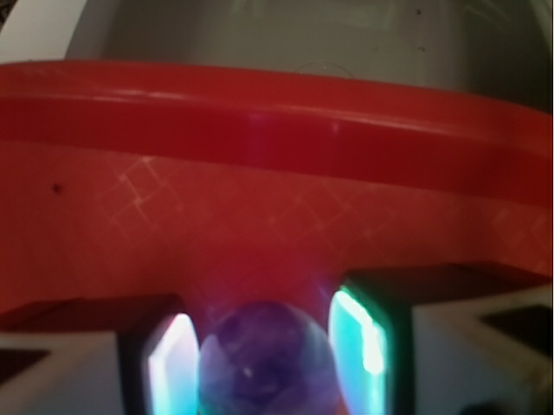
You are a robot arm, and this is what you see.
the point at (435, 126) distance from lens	0.056 m
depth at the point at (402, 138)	0.058 m
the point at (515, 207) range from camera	0.068 m
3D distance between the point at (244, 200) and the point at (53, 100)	0.050 m
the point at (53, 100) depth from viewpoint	0.062 m
